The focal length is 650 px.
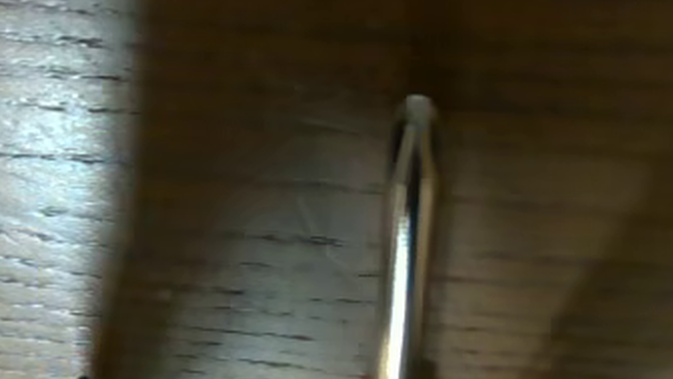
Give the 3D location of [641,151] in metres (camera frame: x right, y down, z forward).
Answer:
(0.031, -0.004, 0.069)

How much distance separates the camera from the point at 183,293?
0.082 m

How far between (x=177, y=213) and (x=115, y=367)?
0.099ft

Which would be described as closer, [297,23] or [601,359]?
[297,23]

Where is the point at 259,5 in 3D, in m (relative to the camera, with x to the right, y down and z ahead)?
(-0.007, -0.017, 0.062)

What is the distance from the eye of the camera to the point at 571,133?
68 millimetres

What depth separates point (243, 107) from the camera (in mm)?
68

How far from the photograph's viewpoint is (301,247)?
3.02 inches

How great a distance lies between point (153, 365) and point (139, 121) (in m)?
0.039

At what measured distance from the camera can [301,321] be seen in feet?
0.274

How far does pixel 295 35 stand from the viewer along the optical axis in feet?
0.208

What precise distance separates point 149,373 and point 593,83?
68mm

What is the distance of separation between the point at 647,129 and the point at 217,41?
44mm

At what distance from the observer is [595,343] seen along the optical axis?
0.083m

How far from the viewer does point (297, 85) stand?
66 mm

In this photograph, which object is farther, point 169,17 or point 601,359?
point 601,359

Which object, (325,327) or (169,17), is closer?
(169,17)

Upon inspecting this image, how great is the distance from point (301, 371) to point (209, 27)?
0.160 ft

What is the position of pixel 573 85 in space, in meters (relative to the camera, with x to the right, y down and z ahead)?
(0.023, -0.010, 0.065)

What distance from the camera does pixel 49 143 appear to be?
2.77 inches
